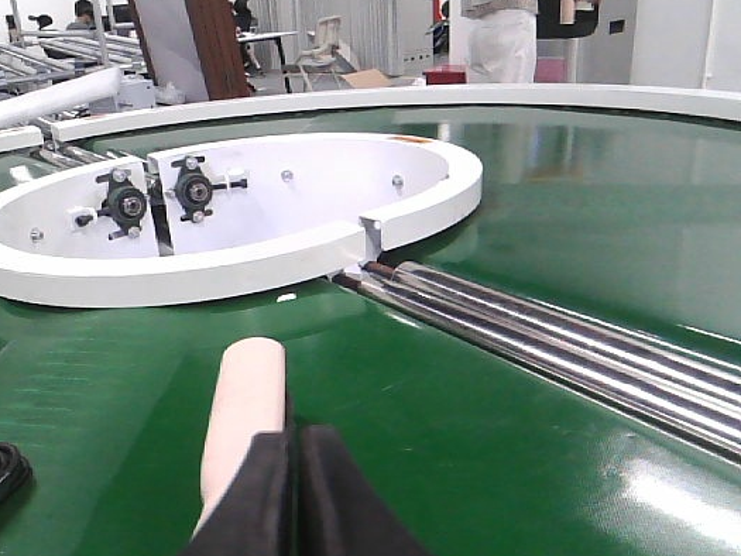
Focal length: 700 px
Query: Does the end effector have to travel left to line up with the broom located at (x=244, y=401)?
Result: Yep
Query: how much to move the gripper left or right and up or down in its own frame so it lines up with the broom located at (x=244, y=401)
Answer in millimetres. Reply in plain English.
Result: Aligning the claw with the broom located at (x=244, y=401) in the end effector's frame takes 22 millimetres to the left and 105 millimetres down.
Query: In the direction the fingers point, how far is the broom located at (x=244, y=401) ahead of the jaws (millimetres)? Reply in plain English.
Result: The forward distance from the fingertips along the tool axis to the broom located at (x=244, y=401) is 219 millimetres.
